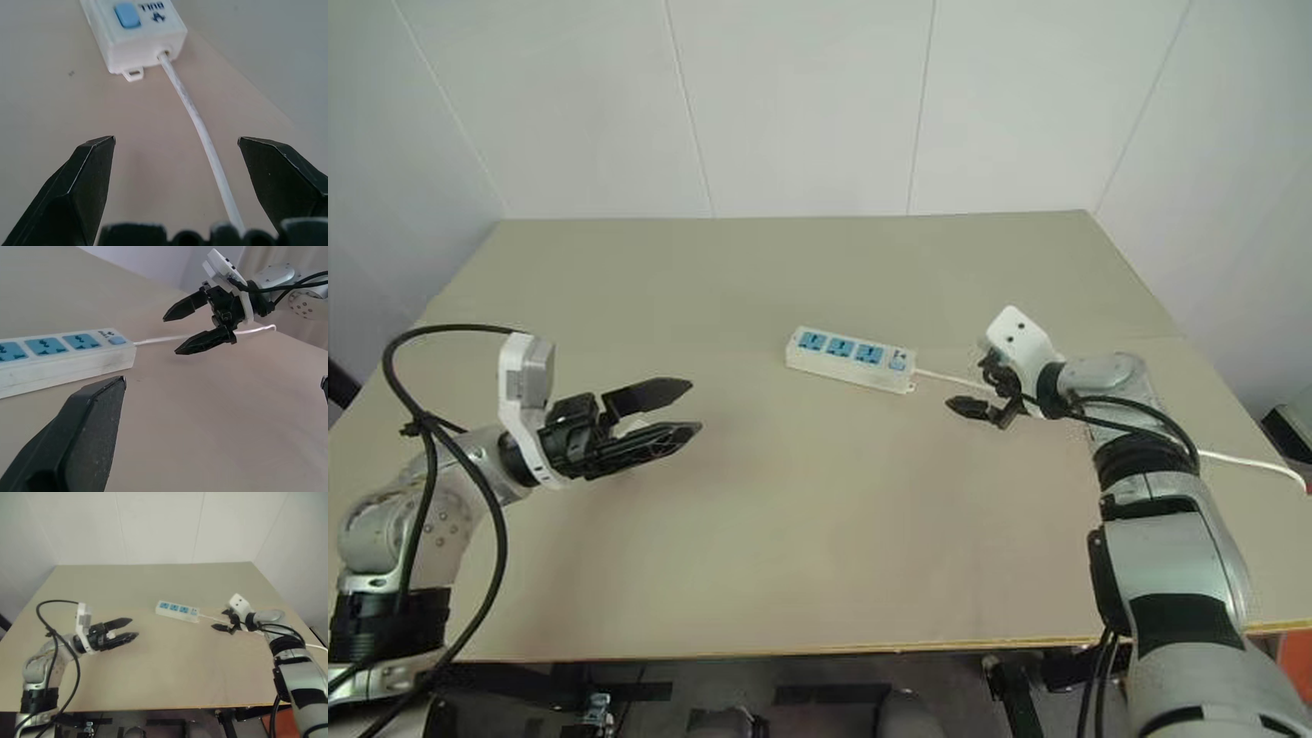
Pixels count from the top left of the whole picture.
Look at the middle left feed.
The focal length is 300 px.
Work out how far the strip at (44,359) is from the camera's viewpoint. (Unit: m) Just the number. 0.303
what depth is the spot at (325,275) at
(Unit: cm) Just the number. 37.6
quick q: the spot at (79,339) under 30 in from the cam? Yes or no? yes
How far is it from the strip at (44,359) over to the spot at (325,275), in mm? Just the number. 363
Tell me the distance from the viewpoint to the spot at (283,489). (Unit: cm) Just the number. 27.5
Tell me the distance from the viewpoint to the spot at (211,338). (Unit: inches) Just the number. 15.8
